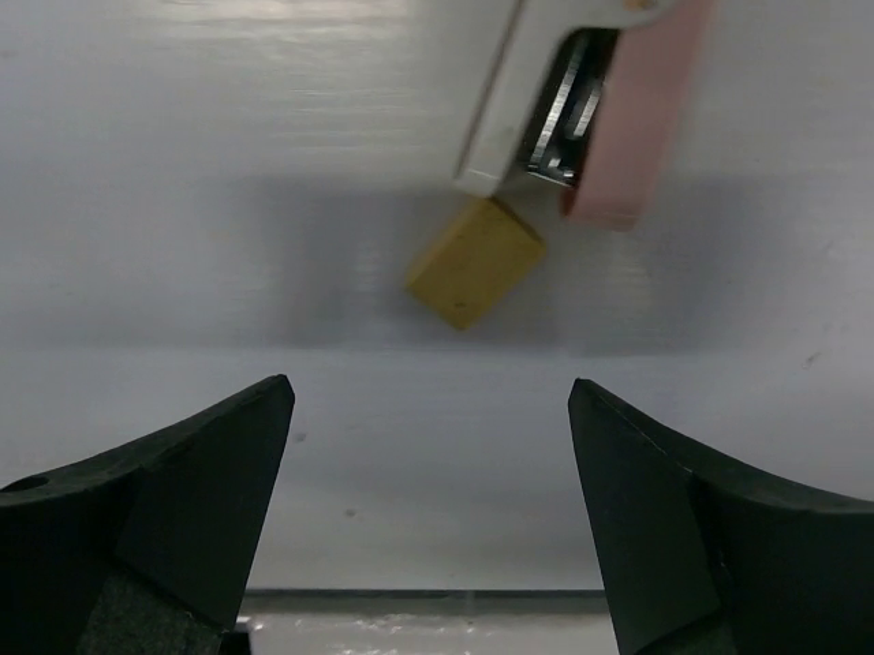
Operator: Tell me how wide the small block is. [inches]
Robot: approximately 0.9 inches
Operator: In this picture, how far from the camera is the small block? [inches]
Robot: approximately 5.4 inches
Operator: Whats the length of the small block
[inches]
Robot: approximately 1.3 inches
